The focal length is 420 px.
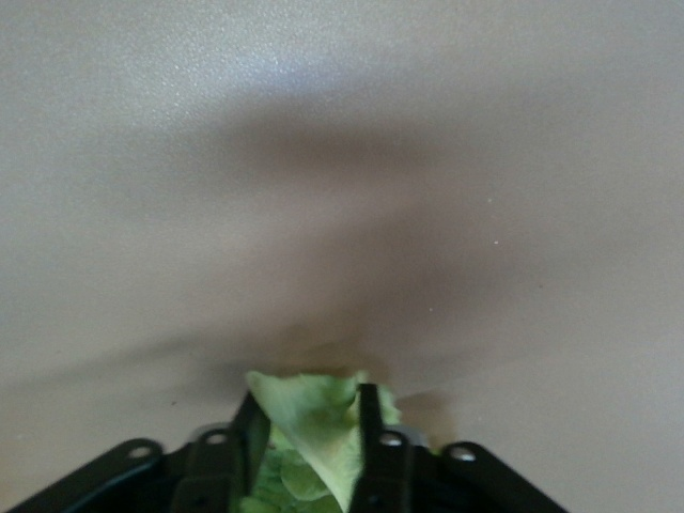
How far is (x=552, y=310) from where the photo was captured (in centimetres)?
16.9

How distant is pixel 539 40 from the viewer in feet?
0.436

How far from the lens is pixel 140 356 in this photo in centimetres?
16.5

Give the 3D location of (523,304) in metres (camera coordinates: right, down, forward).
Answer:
(0.072, 0.019, 0.167)

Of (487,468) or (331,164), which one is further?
(331,164)

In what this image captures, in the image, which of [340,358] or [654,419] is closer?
[340,358]

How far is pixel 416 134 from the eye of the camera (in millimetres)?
141

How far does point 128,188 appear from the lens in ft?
0.464

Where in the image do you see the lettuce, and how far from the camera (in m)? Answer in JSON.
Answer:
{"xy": [310, 412], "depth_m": 0.144}

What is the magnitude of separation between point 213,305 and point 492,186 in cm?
11.3

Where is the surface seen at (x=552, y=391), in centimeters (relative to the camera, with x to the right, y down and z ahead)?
(9.3, 6.0, 18.4)

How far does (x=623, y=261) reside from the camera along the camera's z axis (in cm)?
16.3

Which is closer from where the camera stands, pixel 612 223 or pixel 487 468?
pixel 487 468

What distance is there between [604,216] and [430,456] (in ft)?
0.363

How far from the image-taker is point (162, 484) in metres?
0.106

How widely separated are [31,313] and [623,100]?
0.228 m

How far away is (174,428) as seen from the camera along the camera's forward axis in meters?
0.178

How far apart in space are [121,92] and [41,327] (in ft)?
0.314
